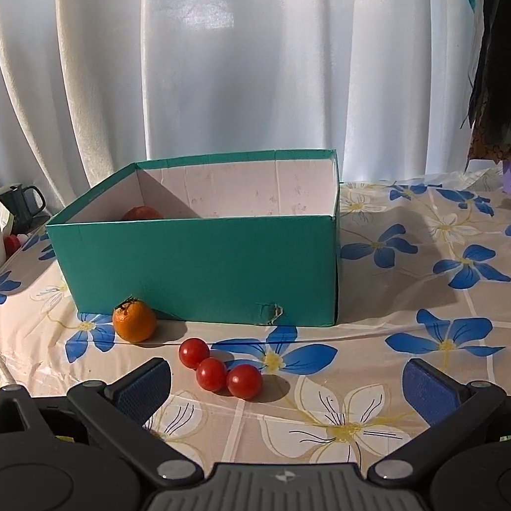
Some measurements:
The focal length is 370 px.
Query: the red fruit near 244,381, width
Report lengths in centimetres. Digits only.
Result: 2.5
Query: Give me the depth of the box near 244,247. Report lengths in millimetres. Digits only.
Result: 290
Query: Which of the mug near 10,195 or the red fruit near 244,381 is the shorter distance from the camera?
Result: red fruit
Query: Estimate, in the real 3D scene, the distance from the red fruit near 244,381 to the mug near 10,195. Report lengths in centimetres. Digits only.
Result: 62.4
